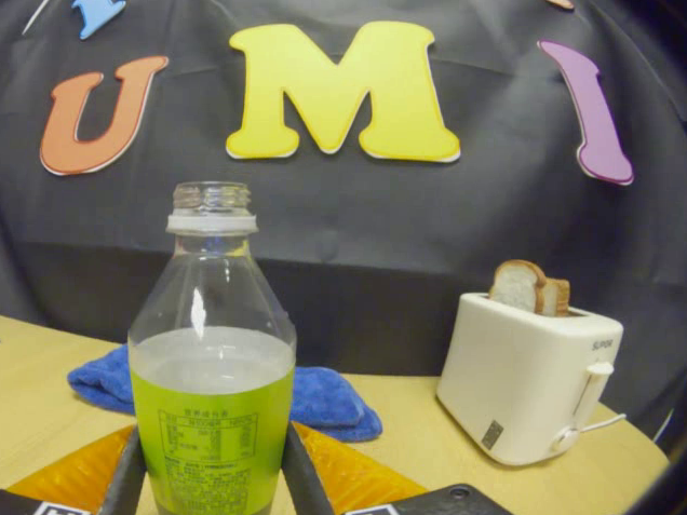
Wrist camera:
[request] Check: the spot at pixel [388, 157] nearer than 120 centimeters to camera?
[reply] Yes
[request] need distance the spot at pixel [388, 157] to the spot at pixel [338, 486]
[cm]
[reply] 47.8 centimeters
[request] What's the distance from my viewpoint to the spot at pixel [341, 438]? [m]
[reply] 0.319 meters
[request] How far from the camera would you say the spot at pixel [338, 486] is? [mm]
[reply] 87 millimeters
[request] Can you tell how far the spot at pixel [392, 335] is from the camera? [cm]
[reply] 50.1 centimeters
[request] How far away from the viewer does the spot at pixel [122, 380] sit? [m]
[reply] 0.290 meters
